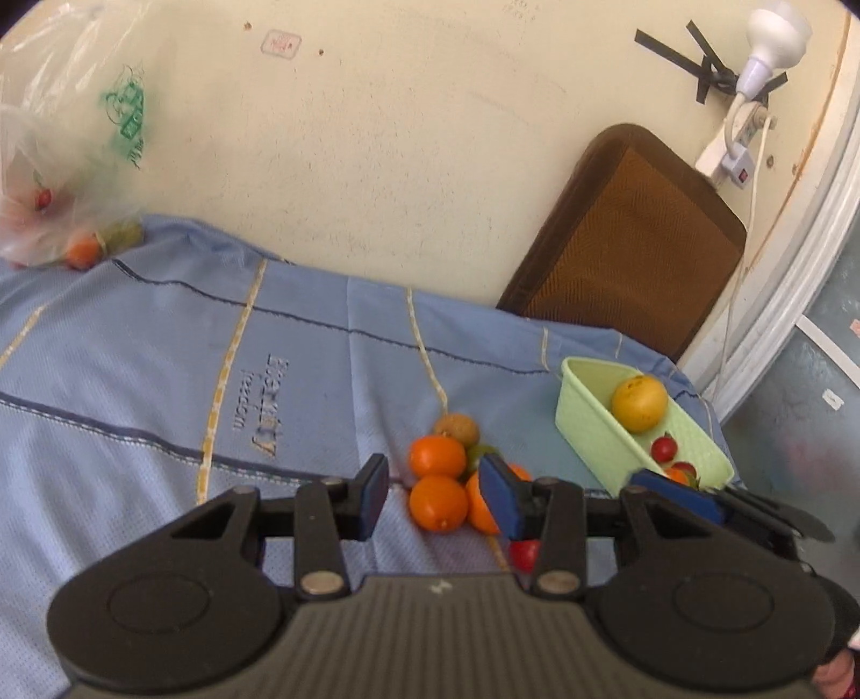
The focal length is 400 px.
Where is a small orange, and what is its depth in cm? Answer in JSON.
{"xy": [437, 498], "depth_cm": 19.0}
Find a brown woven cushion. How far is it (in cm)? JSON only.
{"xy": [637, 248], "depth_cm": 43.9}
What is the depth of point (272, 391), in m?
0.229
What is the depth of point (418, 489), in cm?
19.6
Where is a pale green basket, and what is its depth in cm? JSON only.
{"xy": [613, 452], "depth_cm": 27.9}
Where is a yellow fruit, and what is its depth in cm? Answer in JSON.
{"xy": [640, 401], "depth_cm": 35.9}
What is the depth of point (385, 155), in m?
0.337
